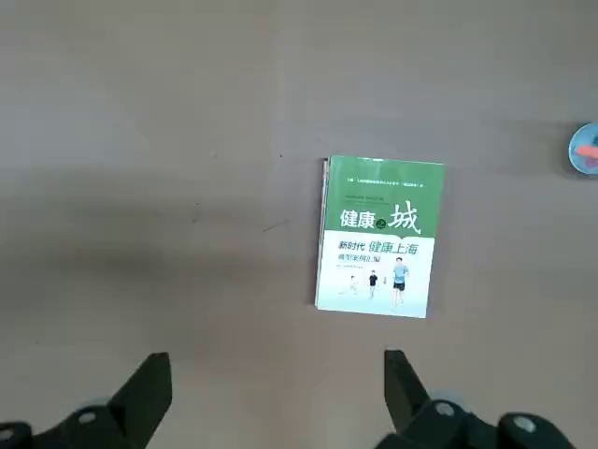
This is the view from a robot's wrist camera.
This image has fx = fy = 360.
How far must you still advance to be level with the thicker green-and-white book? In cm, please.
Answer: around 40.1 cm
left or right of the gripper, the thicker green-and-white book?
Answer: right
